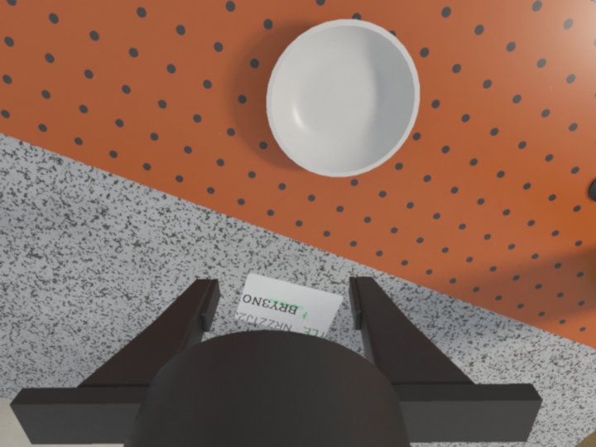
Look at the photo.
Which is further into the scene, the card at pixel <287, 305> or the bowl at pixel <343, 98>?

The card.

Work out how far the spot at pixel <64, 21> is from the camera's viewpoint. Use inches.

About 9.0 in.

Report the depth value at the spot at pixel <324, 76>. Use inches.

About 9.4 in.

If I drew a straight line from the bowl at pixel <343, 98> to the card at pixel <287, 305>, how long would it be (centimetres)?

About 18.3 cm.

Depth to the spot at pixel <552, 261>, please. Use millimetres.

About 314 mm.

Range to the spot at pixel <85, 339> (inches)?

About 14.1 in.

